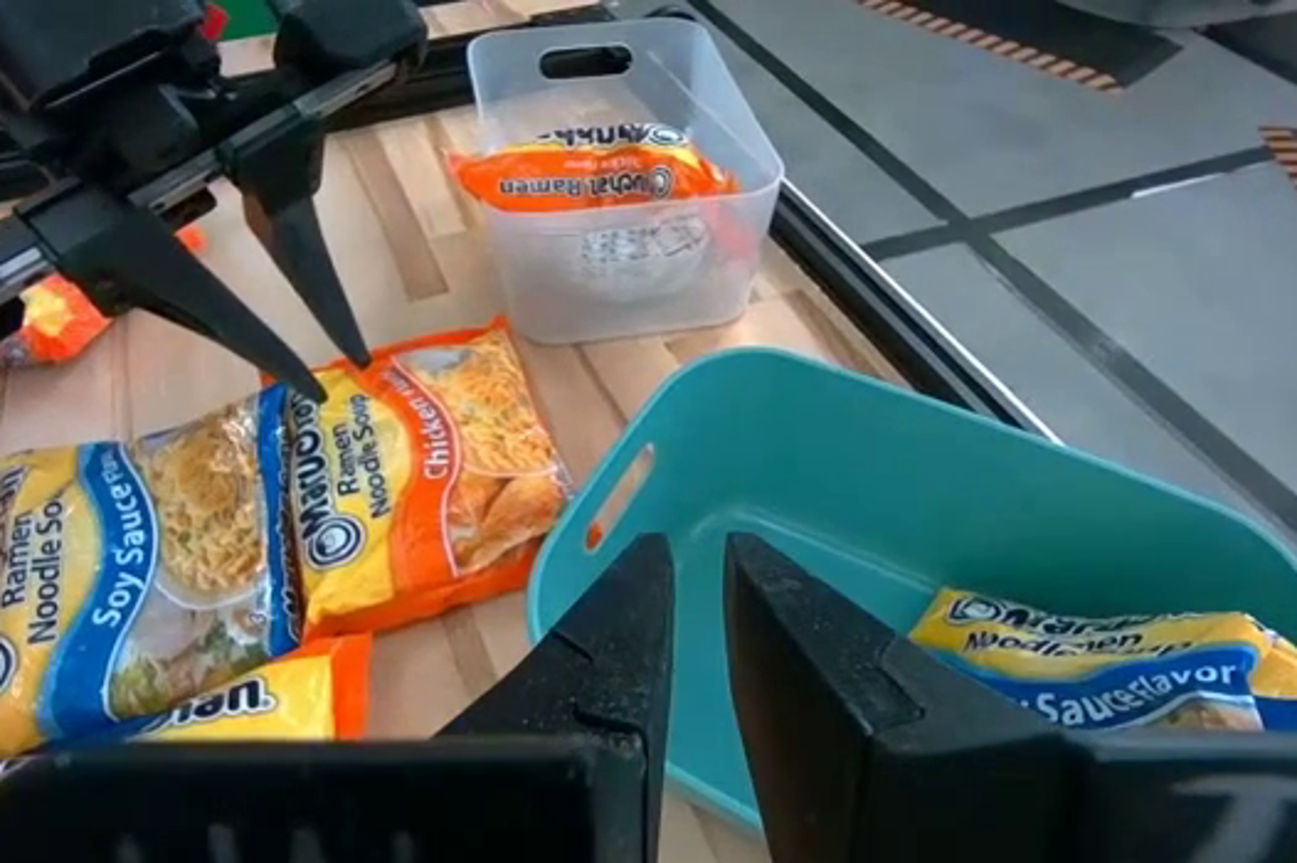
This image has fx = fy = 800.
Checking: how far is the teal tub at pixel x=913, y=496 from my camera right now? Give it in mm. Roughly 295 mm.
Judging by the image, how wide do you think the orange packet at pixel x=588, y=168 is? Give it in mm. Maybe 36 mm.
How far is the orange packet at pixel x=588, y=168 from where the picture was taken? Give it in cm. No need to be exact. 36 cm or so.
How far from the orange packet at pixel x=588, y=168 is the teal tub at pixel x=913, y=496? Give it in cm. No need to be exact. Roughly 20 cm.
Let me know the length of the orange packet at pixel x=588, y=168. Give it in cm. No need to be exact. It's 11 cm long.
